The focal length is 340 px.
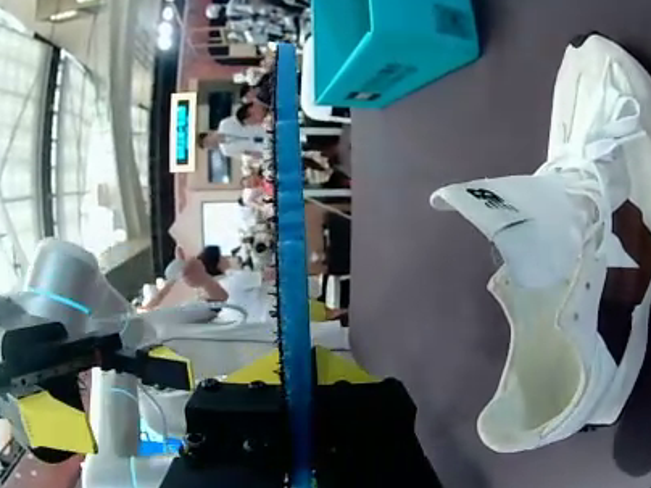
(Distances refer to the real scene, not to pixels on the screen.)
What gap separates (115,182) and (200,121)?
211.8cm

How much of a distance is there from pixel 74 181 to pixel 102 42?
274.8cm

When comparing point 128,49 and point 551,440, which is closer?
point 551,440

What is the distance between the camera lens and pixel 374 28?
297 mm

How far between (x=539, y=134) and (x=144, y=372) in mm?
388

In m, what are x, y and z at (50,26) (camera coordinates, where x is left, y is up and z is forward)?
(5.059, 3.999, 3.734)

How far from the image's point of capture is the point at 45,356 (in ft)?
0.53

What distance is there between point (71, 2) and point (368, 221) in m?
7.04

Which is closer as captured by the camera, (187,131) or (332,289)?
(332,289)

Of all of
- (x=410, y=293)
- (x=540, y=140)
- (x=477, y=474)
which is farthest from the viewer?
(x=410, y=293)

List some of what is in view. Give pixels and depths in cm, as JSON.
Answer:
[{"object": "raised tongue", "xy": [513, 216], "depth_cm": 12.7}]

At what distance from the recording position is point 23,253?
3962 millimetres

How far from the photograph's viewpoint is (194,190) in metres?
6.19

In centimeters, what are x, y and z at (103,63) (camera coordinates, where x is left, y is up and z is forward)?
(410.0, 333.8, 467.5)

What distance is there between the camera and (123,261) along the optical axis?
6005 mm

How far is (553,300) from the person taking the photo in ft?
0.63

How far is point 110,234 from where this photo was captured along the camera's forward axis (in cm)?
587.9

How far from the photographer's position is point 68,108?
4681mm
